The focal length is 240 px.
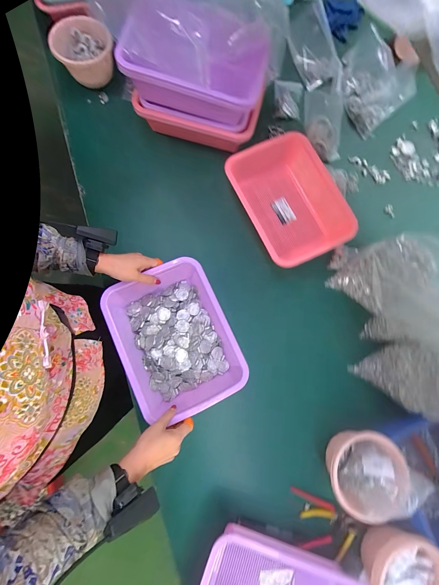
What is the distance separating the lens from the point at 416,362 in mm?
530

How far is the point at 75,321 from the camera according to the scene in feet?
1.343

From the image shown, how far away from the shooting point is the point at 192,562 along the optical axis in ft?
1.815

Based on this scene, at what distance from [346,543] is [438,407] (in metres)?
0.344

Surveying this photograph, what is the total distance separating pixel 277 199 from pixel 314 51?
50.0 centimetres

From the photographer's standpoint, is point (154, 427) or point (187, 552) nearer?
point (154, 427)

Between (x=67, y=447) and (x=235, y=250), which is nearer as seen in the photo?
(x=67, y=447)

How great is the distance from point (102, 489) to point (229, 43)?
85.1cm

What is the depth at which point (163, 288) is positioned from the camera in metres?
0.586

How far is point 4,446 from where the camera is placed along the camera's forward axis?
7.92 inches

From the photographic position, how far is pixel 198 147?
0.670 meters

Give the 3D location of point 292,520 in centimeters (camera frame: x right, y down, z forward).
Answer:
(15.8, 49.2, 52.3)

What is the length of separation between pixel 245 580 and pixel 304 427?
321 mm

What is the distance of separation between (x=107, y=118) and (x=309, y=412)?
95.7 centimetres

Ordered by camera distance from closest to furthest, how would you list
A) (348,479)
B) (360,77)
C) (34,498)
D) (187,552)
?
1. (34,498)
2. (348,479)
3. (187,552)
4. (360,77)

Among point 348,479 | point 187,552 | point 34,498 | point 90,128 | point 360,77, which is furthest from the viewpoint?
point 360,77

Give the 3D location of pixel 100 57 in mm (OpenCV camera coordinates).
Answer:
(-319, -629, 651)

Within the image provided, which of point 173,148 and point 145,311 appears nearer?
point 145,311

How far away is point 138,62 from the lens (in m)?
0.501

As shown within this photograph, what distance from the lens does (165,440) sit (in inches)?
16.77

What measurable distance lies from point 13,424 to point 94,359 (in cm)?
20.9

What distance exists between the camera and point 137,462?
394mm

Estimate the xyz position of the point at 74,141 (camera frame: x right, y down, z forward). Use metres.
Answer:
(-0.430, -0.446, 0.718)
